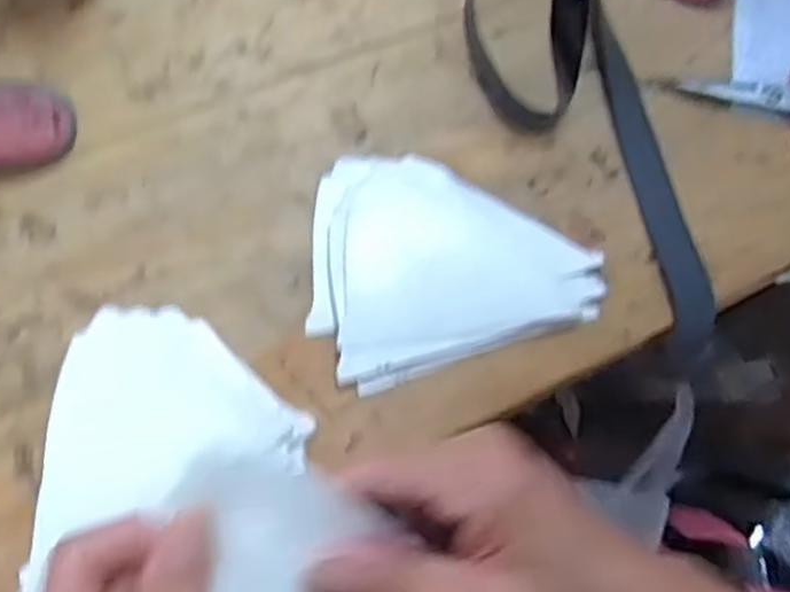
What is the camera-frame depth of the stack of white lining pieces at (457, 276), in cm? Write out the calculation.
Opposite edges: (313, 282), (606, 282)
Real size across the view: about 16.7 cm
Apparent size = 606 - 313 = 293 px
Focal length: about 760 px
Depth = focal length * real size / apparent size = 760 * 16.7 / 293 = 43.3 cm
